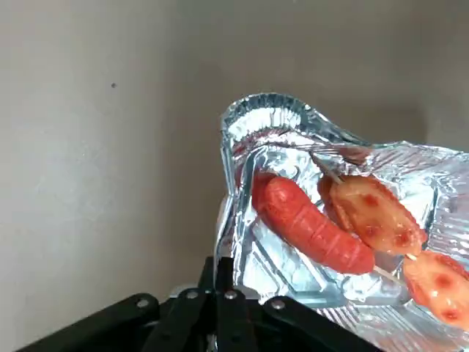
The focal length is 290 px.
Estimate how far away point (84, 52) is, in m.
0.196
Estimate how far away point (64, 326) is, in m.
0.247
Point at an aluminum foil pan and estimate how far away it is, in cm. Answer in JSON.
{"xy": [270, 116], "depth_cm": 15.9}
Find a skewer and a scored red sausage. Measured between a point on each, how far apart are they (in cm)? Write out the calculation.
Skewer: at (386, 276), depth ≈ 21.8 cm
Scored red sausage: at (316, 232), depth ≈ 18.4 cm
Offset across the image ≈ 7.7 cm
Depth offset = 21.8 - 18.4 = 3.4 cm
Distance = √(offset across the image² + depth offset²) = √(7.7² + 3.4²) = 8.4 cm
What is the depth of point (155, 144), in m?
0.215
